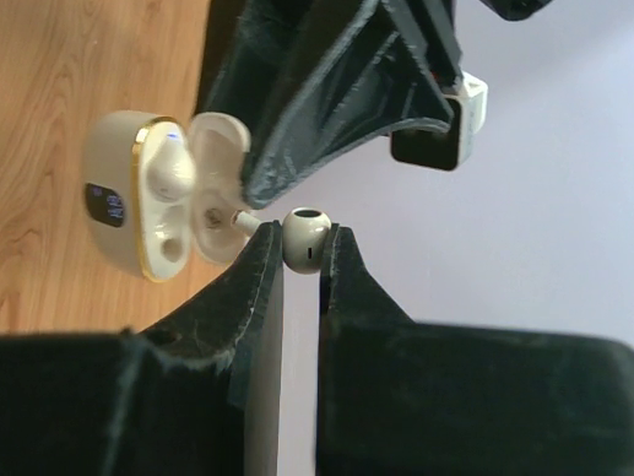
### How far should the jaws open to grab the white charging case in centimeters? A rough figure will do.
5 centimeters.

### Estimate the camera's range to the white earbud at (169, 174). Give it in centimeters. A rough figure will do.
16 centimeters.

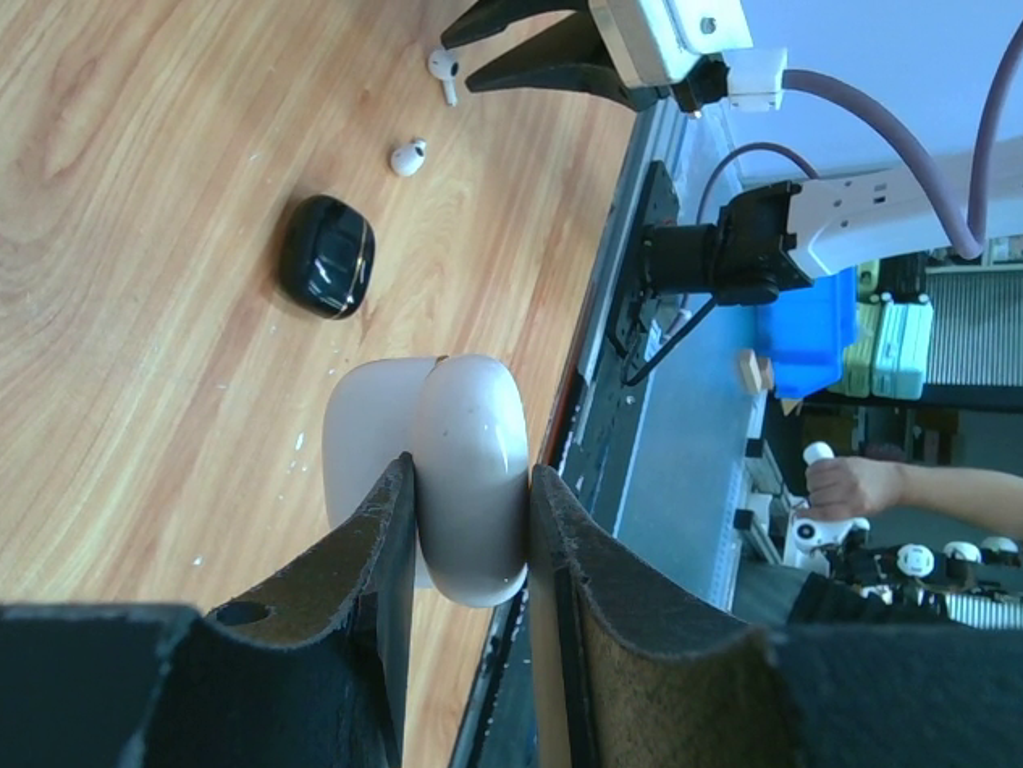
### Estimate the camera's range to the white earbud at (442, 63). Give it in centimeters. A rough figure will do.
40 centimeters.

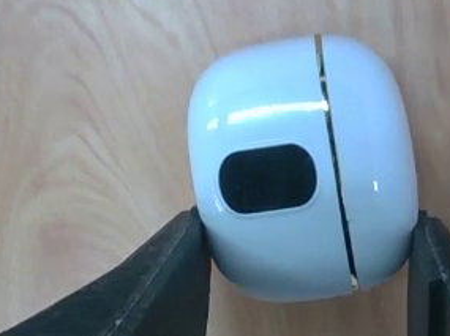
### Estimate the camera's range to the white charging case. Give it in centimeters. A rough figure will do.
13 centimeters.

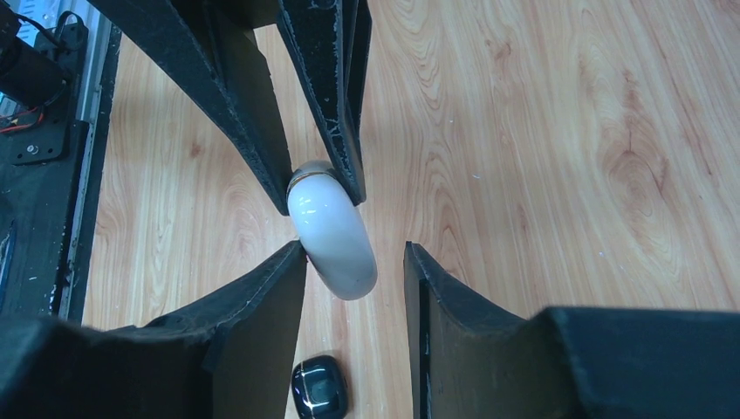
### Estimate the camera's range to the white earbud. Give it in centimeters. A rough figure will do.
13 centimeters.

